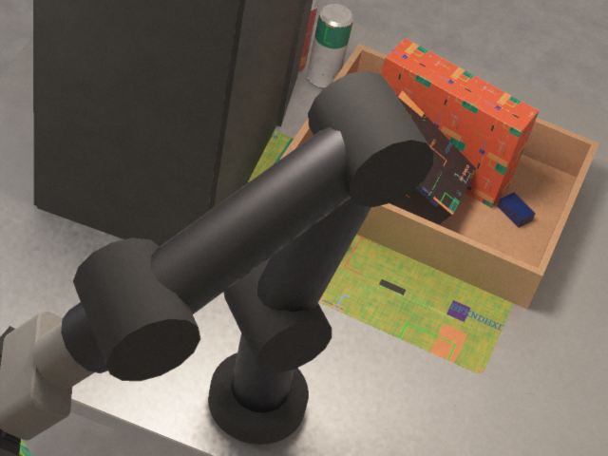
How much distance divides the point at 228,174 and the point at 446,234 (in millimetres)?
315

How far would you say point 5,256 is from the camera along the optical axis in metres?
1.743

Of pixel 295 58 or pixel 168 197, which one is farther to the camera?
pixel 295 58

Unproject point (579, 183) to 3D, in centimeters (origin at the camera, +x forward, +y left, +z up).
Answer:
(189.7, -40.2, 6.5)

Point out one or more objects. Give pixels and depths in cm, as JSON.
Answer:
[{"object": "box", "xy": [465, 115], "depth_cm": 185.8}]

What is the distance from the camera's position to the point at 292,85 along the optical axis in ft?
6.504

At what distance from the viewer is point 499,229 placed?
6.272 ft

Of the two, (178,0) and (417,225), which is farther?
(417,225)

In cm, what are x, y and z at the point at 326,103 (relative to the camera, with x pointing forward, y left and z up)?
(131.7, -2.3, 12.7)

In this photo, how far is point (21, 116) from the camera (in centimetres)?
191.8

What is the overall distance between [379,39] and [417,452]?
0.792 metres

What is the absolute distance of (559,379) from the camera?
175.0cm

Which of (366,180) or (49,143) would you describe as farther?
(49,143)

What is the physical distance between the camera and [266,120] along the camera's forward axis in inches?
73.64

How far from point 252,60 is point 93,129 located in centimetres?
22.7

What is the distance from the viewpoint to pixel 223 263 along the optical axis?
1252 mm

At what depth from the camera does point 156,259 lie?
125.0 cm

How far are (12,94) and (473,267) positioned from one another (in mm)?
732
